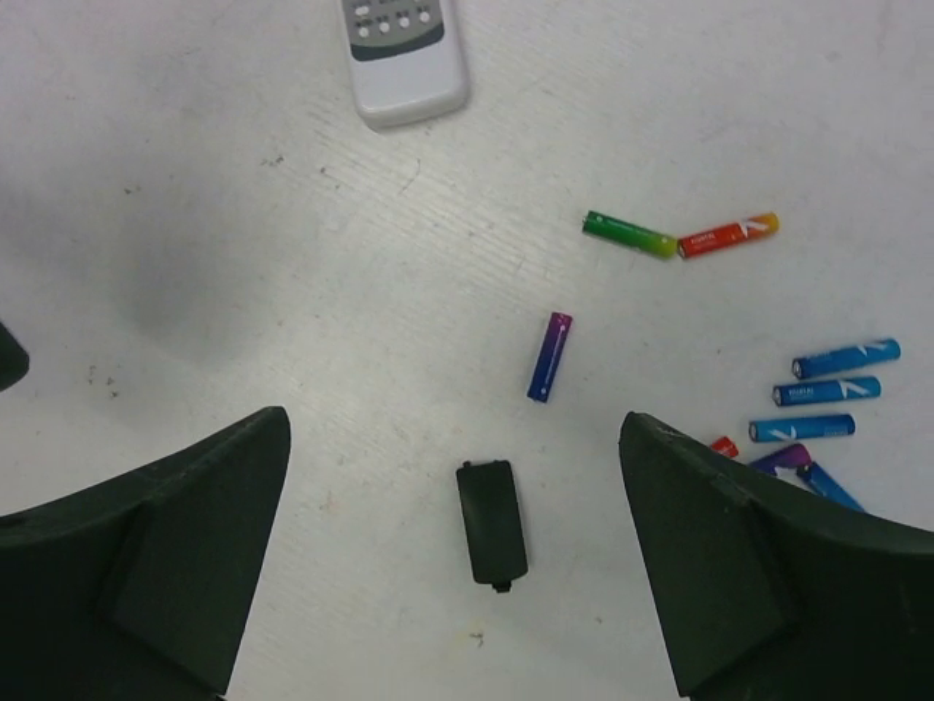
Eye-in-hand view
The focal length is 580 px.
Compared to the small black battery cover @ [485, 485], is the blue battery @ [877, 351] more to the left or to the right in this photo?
right
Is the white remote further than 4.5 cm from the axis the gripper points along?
no
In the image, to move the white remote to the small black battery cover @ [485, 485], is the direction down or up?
down
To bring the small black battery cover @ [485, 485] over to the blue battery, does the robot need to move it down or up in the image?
up
